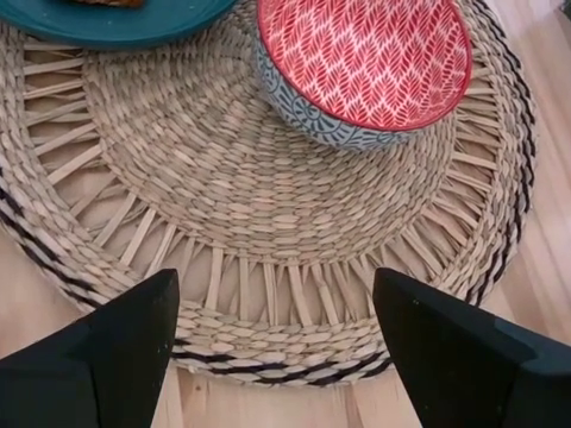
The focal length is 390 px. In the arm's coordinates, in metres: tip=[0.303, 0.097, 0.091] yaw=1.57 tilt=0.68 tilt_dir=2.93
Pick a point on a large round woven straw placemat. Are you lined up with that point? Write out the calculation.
Large round woven straw placemat: at (148, 172)
Going straight down, the gripper lands at: (233, 308)
Offset right in the image ~ -0.050 m
Offset up in the image ~ 0.073 m
Image right, in the arm's axes = (cos(yaw), sin(yaw)) = (cos(1.57), sin(1.57)) = (0.001, 1.000)
Image up, in the arm's axes = (-sin(yaw), cos(yaw)) = (-1.000, 0.001)
Move = offset right * image right + offset up * image up = -0.050 * (0.001, 1.000) + 0.073 * (-1.000, 0.001) = (-0.073, -0.050) m
Goal = tip + move = (0.303, 0.097) + (-0.073, -0.050) = (0.230, 0.047) m
Distance to move = sqrt((-0.073)**2 + (-0.050)**2) = 0.088 m
Lined up (within 0.02 m)? 0.088 >= 0.02, so no
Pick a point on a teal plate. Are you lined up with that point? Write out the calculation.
Teal plate: at (137, 25)
Going straight down, the gripper lands at: (233, 308)
Offset right in the image ~ -0.063 m
Offset up in the image ~ 0.166 m
Image right, in the arm's axes = (cos(yaw), sin(yaw)) = (cos(1.57), sin(1.57)) = (0.001, 1.000)
Image up, in the arm's axes = (-sin(yaw), cos(yaw)) = (-1.000, 0.001)
Move = offset right * image right + offset up * image up = -0.063 * (0.001, 1.000) + 0.166 * (-1.000, 0.001) = (-0.166, -0.063) m
Goal = tip + move = (0.303, 0.097) + (-0.166, -0.063) = (0.137, 0.034) m
Distance to move = sqrt((-0.166)**2 + (-0.063)**2) = 0.178 m
Lined up (within 0.02 m)? 0.178 >= 0.02, so no
